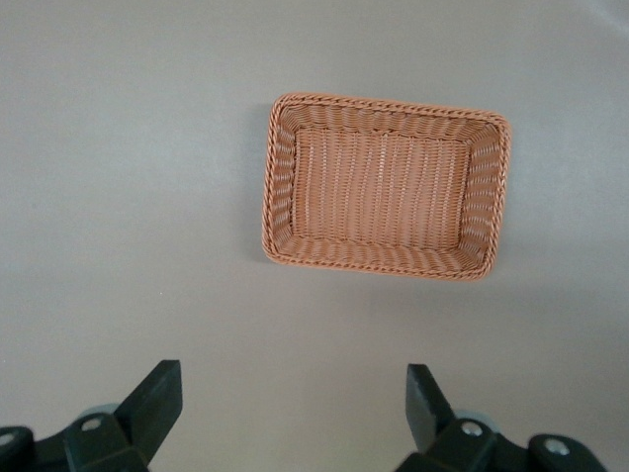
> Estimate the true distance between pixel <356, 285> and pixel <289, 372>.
about 18.9 cm
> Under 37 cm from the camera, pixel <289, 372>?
no
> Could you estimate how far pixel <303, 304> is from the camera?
about 63.6 cm
